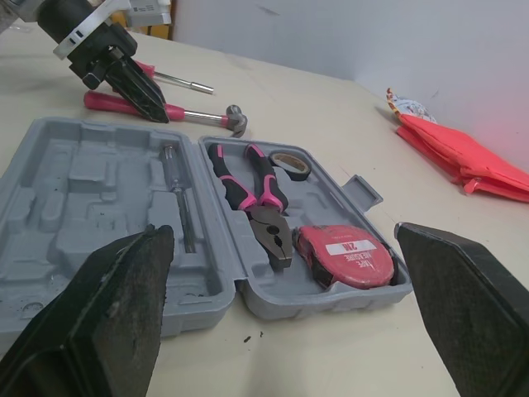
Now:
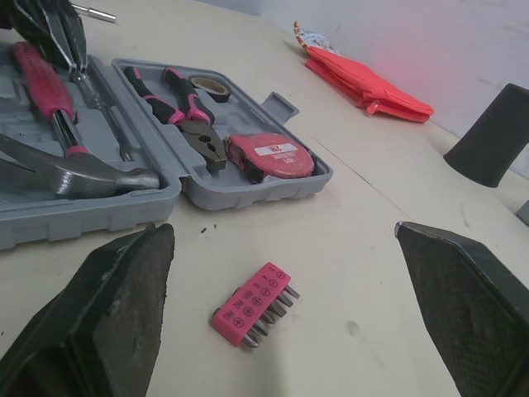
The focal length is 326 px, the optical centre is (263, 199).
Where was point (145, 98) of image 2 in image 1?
[222, 179]
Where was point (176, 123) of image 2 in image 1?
[246, 209]
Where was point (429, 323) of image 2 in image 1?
on the gripper
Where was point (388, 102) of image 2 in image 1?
[492, 180]
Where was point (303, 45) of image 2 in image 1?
[395, 111]
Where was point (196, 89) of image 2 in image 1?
[275, 168]
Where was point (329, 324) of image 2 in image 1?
out of view
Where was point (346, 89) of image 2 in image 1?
[442, 162]
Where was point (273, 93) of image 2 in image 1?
[355, 177]
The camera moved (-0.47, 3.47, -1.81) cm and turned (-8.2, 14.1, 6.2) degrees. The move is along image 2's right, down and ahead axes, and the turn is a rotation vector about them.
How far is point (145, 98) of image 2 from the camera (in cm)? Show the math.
Same point in image 1: (222, 179)
Lens distortion: small
Corrected for the turn = (222, 179) rotated by (8.2, -14.1, -6.2) degrees = (130, 138)
Disparity in y = 138 - 98 = 40 px
Pixels from centre = 138 - 199 = -61 px
Depth = (focal length * move down - pixels from centre * move ahead) / disparity = (326 * 3.47 - (-61) * (-1.81)) / 40 = (1131.22 - 110.41) / 40 = 1020.81 / 40 = 25.5 cm
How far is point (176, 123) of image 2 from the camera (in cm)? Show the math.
Same point in image 1: (246, 209)
Lens distortion: small
Corrected for the turn = (246, 209) rotated by (8.2, -14.1, -6.2) degrees = (161, 168)
Disparity in y = 168 - 123 = 45 px
Pixels from centre = 168 - 199 = -31 px
Depth = (focal length * move down - pixels from centre * move ahead) / disparity = (326 * 3.47 - (-31) * (-1.81)) / 45 = (1131.22 - 56.11) / 45 = 1075.11 / 45 = 23.9 cm
